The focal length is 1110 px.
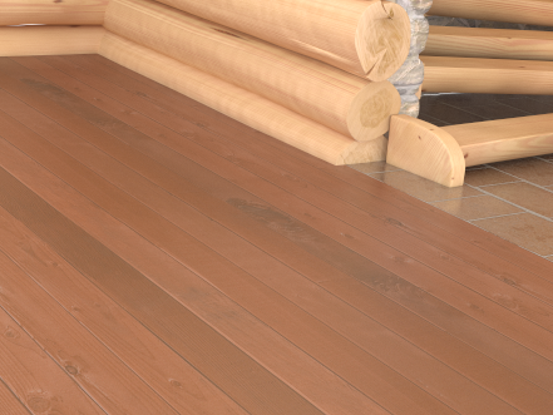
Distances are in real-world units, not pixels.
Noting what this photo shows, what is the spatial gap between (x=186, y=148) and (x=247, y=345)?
8.22 feet

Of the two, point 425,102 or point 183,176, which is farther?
point 425,102

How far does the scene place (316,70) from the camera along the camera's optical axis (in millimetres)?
6345

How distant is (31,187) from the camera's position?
17.5 feet

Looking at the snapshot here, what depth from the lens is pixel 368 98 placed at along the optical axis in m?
6.03

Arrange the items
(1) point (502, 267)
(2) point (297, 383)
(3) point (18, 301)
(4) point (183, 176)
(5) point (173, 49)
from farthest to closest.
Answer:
(5) point (173, 49) → (4) point (183, 176) → (1) point (502, 267) → (3) point (18, 301) → (2) point (297, 383)

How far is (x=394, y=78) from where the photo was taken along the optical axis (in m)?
6.14

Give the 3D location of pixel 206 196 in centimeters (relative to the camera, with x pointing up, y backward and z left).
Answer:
(5, -540, 33)

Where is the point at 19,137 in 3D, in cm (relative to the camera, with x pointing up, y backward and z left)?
(37, -614, 137)

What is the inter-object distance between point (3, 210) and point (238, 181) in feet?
4.01

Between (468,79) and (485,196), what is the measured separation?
3.58 ft

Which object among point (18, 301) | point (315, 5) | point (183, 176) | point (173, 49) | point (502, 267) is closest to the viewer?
point (18, 301)

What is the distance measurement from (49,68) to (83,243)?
136 inches

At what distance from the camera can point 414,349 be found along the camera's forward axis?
3893 mm

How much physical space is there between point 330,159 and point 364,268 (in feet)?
5.22

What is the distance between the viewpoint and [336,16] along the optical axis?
234 inches

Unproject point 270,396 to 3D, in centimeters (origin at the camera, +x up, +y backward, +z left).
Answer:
(-60, -348, 2)

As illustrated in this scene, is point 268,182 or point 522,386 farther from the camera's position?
point 268,182

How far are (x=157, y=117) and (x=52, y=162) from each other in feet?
3.86

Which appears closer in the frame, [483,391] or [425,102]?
[483,391]

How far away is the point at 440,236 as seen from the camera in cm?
509

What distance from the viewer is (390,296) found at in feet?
14.3

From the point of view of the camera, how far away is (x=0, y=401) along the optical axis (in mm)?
3348
